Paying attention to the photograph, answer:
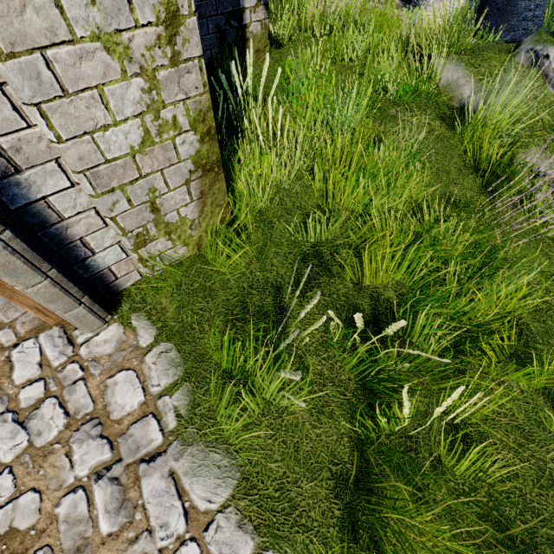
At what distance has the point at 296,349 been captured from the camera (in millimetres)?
2293

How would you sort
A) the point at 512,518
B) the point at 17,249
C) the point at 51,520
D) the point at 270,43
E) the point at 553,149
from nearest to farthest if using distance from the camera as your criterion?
the point at 17,249 → the point at 51,520 → the point at 512,518 → the point at 553,149 → the point at 270,43

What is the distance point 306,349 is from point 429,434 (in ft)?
3.46

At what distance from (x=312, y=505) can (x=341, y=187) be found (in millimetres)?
2985

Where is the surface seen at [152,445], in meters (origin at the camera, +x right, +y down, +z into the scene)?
(-0.86, 1.16, 1.92)

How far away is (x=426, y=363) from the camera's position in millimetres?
2188

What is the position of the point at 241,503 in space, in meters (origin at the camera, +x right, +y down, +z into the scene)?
(-0.23, 1.45, 1.78)

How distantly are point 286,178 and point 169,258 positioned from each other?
1.64 m

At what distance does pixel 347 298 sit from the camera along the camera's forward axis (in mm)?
2559

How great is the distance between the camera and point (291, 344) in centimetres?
231

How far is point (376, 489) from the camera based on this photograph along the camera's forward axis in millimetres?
1824

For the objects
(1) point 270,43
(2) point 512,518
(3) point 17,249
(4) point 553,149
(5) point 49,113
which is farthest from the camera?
(1) point 270,43

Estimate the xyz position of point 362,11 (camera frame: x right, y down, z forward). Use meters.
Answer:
(2.07, -6.45, 6.73)

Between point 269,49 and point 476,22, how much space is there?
79.9 feet

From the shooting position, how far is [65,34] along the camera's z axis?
122 centimetres

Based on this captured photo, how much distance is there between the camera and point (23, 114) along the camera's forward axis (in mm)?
1342

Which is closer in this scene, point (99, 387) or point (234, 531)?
point (234, 531)

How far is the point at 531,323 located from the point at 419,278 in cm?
105

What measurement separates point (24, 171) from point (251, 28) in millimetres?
4746

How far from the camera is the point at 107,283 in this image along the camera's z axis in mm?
2379

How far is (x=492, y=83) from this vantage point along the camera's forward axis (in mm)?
4008

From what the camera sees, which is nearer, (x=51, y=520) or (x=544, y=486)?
(x=51, y=520)

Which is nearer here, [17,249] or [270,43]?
[17,249]
